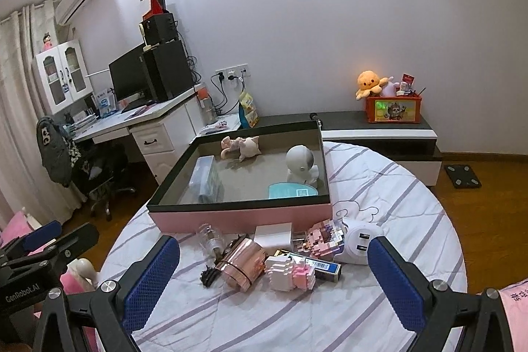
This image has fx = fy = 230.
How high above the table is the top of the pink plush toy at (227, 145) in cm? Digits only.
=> 5.2
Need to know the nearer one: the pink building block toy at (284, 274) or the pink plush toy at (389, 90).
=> pink building block toy
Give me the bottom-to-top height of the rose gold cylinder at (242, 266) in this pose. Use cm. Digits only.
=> 3.5
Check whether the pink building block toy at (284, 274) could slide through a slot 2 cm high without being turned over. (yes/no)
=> No
